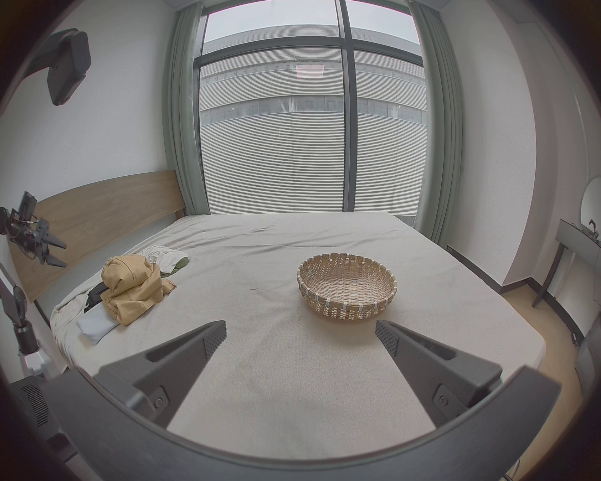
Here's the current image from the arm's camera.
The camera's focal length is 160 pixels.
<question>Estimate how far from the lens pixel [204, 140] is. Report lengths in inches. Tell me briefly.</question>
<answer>The depth of pixel [204, 140] is 50.5 in.</answer>
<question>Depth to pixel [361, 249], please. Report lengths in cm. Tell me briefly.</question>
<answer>The distance between the lens and pixel [361, 249] is 72.8 cm.</answer>
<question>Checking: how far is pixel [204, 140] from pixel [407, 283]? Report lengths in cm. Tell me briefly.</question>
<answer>The direct distance between pixel [204, 140] and pixel [407, 283] works out to 189.2 cm.</answer>
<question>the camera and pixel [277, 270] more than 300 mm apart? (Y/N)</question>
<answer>Y</answer>
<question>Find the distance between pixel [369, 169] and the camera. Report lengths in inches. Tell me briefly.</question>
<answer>Pixel [369, 169] has a depth from the camera of 49.9 in.</answer>
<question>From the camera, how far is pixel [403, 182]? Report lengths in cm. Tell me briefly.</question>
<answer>The z-distance from the camera to pixel [403, 182] is 127.7 cm.</answer>
